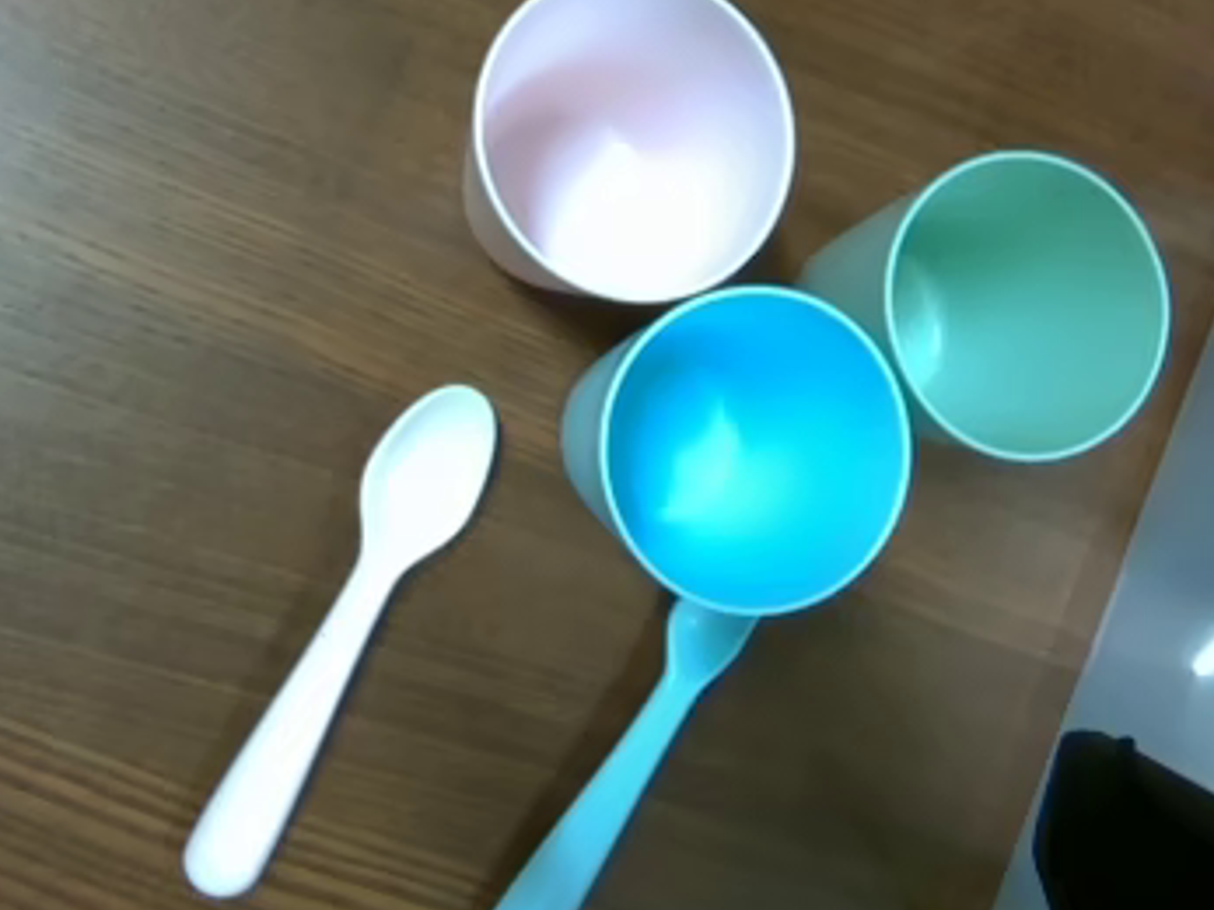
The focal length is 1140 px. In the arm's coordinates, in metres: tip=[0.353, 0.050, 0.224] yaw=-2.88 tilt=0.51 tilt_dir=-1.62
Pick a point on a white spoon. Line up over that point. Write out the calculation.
White spoon: pixel (425, 474)
Where the gripper would land: (363, 527)
Offset right in the image ≈ 0.017 m
Offset up in the image ≈ 0.015 m
Image right, in the arm's axes = (cos(yaw), sin(yaw)) = (cos(-2.88), sin(-2.88)) = (-0.966, -0.259)
Image up, in the arm's axes = (-sin(yaw), cos(yaw)) = (0.259, -0.966)
Move = offset right × image right + offset up × image up = 0.017 × (-0.966, -0.259) + 0.015 × (0.259, -0.966) = (-0.013, -0.019) m
Target = tip + move = (0.353, 0.050) + (-0.013, -0.019) = (0.340, 0.031) m
Distance to move = √((-0.013)² + (-0.019)²) = 0.023 m
Lined up already (within 0.02 m)? 0.023 ≥ 0.02, so no
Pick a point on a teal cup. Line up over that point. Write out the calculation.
Teal cup: pixel (1002, 281)
Where the gripper would land: (363, 527)
Offset right in the image ≈ 0.185 m
Offset up in the image ≈ 0.072 m
Image right, in the arm's axes = (cos(yaw), sin(yaw)) = (cos(-2.88), sin(-2.88)) = (-0.966, -0.259)
Image up, in the arm's axes = (-sin(yaw), cos(yaw)) = (0.259, -0.966)
Move = offset right × image right + offset up × image up = 0.185 × (-0.966, -0.259) + 0.072 × (0.259, -0.966) = (-0.160, -0.117) m
Target = tip + move = (0.353, 0.050) + (-0.160, -0.117) = (0.193, -0.067) m
Distance to move = √((-0.160)² + (-0.117)²) = 0.198 m
Lined up already (within 0.02 m)? 0.198 ≥ 0.02, so no
